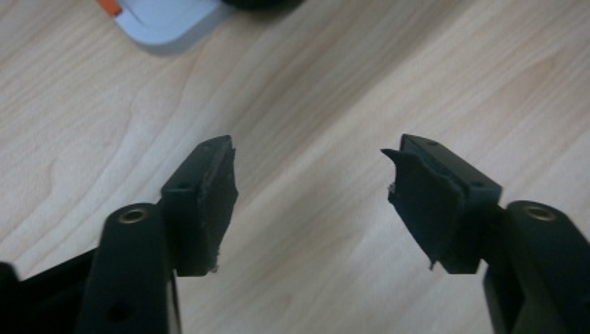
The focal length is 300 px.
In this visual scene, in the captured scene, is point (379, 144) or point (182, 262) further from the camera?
point (379, 144)

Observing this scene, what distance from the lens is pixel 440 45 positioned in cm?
16.7

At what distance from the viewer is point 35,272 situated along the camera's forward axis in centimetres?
15.0

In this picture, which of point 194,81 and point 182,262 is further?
point 194,81

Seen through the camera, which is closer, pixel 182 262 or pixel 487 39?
pixel 182 262

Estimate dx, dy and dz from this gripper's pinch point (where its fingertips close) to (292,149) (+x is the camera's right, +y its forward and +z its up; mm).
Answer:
(-6, 51, 5)

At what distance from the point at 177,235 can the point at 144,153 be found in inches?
3.84

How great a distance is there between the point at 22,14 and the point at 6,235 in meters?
0.121

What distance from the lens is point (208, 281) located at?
0.149 metres

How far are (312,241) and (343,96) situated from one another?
0.078 metres

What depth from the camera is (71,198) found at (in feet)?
0.507

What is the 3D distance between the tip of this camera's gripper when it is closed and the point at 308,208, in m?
0.053

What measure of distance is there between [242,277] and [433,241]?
0.320 feet

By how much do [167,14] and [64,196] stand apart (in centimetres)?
11.0

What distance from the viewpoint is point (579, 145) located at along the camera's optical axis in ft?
0.521

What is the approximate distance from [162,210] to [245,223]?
0.265ft

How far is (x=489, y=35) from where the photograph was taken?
168 mm

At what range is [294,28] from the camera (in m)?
0.168

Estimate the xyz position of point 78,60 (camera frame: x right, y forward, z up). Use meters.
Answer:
(-0.119, 0.165, 0.059)

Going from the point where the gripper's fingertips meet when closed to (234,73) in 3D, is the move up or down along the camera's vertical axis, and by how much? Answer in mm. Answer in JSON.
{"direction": "up", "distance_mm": 47}

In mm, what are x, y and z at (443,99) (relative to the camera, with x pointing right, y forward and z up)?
(80, 162, 37)

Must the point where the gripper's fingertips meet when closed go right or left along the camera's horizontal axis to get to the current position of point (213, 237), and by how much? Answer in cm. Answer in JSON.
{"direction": "left", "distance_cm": 2.7}

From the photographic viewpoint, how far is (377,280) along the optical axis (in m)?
0.149

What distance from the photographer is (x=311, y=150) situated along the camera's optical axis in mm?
158

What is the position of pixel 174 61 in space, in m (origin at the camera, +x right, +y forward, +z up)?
(-0.066, 0.165, 0.058)
